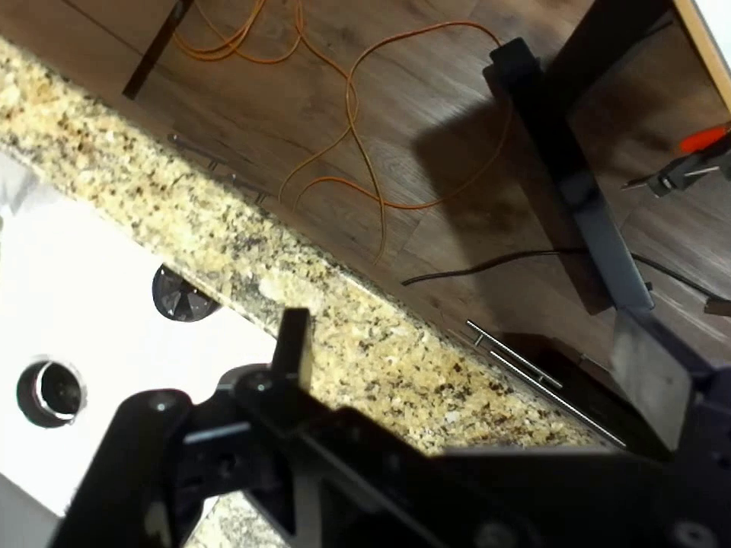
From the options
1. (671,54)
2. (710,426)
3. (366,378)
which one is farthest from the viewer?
(671,54)

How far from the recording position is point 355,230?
4.481ft

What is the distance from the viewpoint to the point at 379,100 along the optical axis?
1.353 m

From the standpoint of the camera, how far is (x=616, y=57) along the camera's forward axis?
782 mm

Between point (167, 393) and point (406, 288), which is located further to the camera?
point (406, 288)

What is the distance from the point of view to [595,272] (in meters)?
1.317

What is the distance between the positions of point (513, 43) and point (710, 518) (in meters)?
1.319

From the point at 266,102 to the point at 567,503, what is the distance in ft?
4.589

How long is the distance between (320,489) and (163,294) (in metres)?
0.609

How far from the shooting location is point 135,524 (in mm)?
79

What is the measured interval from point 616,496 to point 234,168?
138.5 cm

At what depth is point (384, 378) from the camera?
0.510m

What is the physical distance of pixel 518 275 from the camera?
1.334 m

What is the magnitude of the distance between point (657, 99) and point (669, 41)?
0.134 meters

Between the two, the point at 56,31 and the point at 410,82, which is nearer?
the point at 56,31

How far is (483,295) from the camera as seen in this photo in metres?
1.342

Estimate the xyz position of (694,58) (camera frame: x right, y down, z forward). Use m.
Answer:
(0.755, -0.495, 1.290)

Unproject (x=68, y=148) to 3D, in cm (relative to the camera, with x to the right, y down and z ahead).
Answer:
(-28.0, -11.9, 52.5)

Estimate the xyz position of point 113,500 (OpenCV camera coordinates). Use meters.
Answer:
(-0.038, 0.034, 0.083)

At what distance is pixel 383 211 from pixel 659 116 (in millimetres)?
677

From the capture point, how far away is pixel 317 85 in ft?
4.478

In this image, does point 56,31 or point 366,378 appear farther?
point 56,31

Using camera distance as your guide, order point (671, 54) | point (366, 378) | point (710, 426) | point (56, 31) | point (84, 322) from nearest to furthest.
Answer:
point (710, 426) < point (366, 378) < point (84, 322) < point (56, 31) < point (671, 54)
